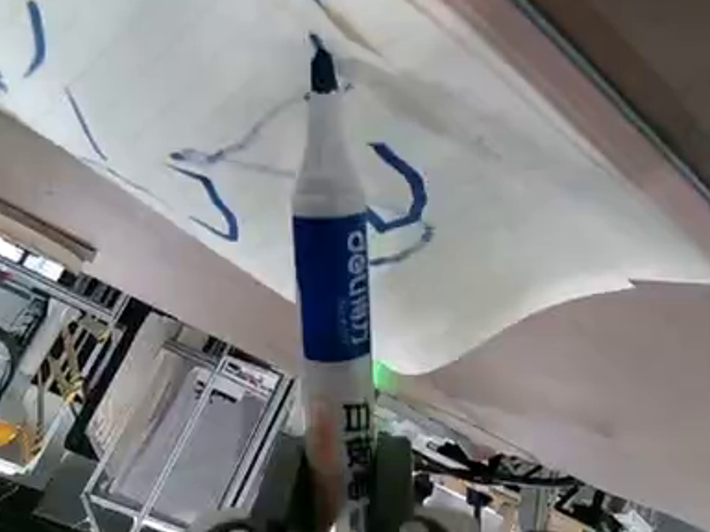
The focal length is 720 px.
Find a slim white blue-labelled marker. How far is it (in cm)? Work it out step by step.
Pixel: (330, 194)
Edges: (303, 348), (367, 345)
Size in pixels = √((367 - 303)² + (348 - 345)²) = 64 px
True size ≈ 1.1 cm
Depth = focal length · true size / size in pixels = 720 · 1.1 / 64 = 12.4 cm
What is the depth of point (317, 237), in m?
0.12
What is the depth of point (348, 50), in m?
0.13
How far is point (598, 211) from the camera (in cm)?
14.3
